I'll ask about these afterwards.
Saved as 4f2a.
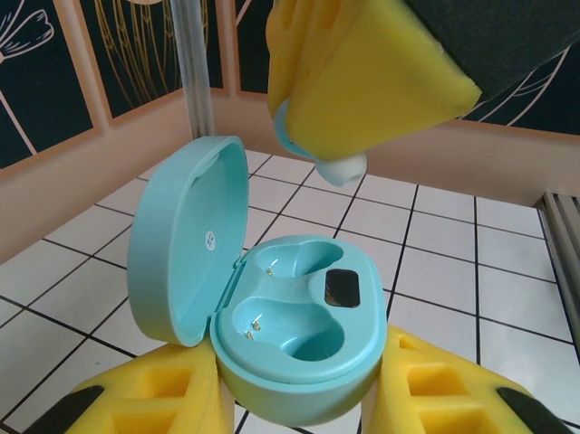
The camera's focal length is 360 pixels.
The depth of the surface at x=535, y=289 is eighteen inches.
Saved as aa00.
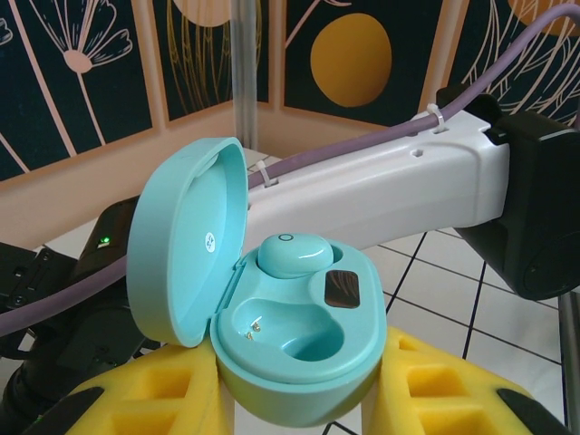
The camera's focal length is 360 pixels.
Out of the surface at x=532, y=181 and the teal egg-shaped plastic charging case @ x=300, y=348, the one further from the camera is the surface at x=532, y=181.
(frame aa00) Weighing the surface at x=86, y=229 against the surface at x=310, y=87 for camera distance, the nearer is the surface at x=86, y=229.
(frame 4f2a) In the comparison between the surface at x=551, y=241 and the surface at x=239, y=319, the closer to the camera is the surface at x=239, y=319.
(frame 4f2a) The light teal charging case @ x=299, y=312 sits three inches from the camera.
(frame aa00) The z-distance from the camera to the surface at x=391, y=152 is eight inches.
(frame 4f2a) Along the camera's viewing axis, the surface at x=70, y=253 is twenty inches out.
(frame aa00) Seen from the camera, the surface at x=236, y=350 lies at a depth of three inches.
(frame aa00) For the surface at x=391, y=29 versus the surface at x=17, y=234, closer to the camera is the surface at x=17, y=234.
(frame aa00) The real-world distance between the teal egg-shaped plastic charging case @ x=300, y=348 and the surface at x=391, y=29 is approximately twenty-nine inches.
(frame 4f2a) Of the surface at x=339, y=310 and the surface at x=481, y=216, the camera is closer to the surface at x=339, y=310.
